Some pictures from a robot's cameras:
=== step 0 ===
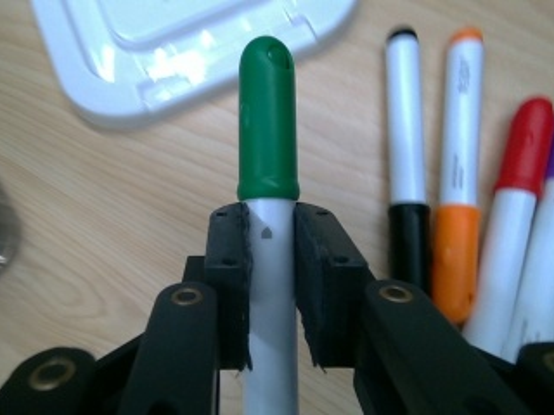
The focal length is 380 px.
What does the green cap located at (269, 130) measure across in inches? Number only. 0.6
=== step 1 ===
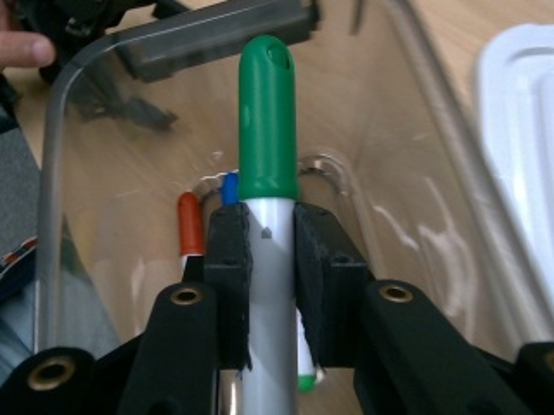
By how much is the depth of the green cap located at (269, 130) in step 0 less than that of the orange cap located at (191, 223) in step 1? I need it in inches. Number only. 6.1
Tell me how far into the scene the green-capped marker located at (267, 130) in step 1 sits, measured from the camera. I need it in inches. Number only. 4.2
